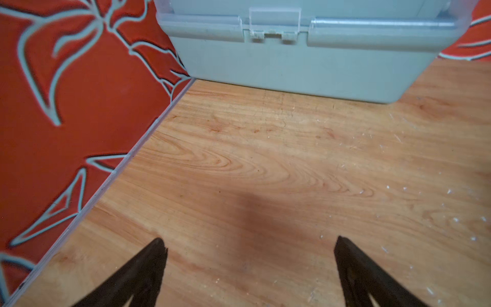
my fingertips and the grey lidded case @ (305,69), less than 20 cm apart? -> no
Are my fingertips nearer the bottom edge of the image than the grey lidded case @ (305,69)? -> yes
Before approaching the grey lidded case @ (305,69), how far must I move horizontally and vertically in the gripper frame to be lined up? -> right: 8.9 cm and up: 7.1 cm
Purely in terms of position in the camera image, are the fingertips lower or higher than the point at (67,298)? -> higher
